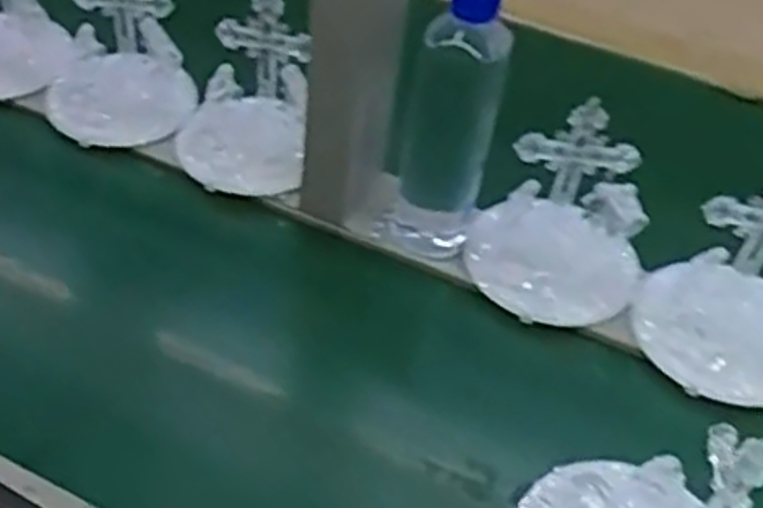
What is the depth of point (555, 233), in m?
0.654
